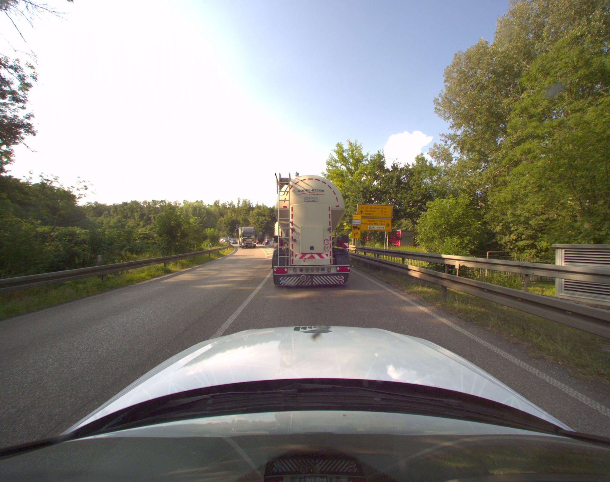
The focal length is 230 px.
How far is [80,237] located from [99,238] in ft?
13.3

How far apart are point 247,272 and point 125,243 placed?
1189cm

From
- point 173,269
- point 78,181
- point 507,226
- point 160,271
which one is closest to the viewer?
point 160,271

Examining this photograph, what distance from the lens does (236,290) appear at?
6.94m

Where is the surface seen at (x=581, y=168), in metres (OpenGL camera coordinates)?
(9.10, 2.36, -7.64)

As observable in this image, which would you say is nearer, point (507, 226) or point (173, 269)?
point (173, 269)

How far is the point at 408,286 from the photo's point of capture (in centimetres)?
709

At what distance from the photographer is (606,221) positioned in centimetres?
765

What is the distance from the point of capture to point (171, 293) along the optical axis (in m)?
6.75

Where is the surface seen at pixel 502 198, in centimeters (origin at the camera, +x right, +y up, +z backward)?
(1541, 324, -1821)

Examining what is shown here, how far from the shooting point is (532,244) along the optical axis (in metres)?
20.1

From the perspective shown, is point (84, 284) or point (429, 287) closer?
point (429, 287)

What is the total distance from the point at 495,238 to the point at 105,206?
120ft

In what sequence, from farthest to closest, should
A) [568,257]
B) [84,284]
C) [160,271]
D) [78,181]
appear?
1. [78,181]
2. [160,271]
3. [84,284]
4. [568,257]

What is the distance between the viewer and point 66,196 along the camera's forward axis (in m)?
17.1

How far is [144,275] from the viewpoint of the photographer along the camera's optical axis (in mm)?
9792

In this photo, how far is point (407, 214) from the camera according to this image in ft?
75.1

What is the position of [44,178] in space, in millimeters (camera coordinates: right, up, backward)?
(-19333, 4415, -16689)

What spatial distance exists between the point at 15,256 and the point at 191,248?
999 centimetres

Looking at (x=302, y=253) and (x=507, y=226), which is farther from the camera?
(x=507, y=226)

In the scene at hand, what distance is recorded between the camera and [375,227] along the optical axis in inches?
698

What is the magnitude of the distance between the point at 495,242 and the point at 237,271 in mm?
25831

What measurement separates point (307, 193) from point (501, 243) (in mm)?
23265
